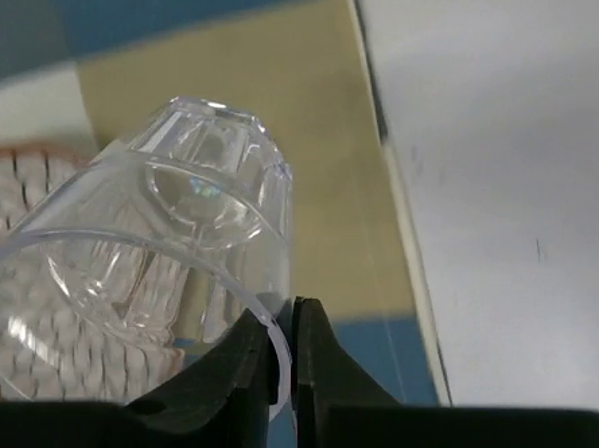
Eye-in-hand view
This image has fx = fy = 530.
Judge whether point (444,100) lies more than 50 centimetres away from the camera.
No.

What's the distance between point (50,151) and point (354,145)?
~18.6 centimetres.

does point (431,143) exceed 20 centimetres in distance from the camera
Yes.

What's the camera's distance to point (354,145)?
~31.9 centimetres.

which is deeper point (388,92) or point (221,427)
Point (388,92).

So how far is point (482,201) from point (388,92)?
~8.5 centimetres.

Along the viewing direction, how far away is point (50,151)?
~32.7 centimetres.

